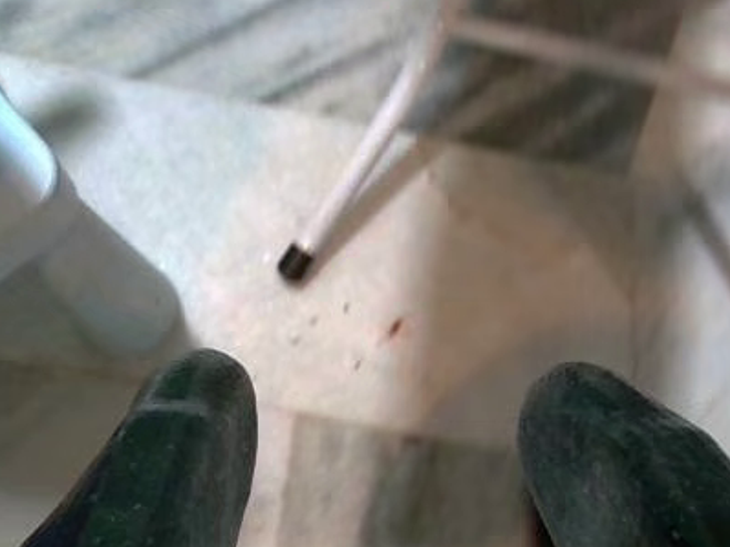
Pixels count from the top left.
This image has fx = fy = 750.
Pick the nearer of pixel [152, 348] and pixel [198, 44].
pixel [152, 348]
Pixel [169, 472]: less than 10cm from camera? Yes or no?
Yes.
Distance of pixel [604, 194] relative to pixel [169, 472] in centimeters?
77.4
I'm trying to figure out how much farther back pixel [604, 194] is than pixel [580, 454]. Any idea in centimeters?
70.2
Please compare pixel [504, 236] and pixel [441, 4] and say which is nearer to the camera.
pixel [441, 4]
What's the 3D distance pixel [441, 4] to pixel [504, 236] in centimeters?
23.7
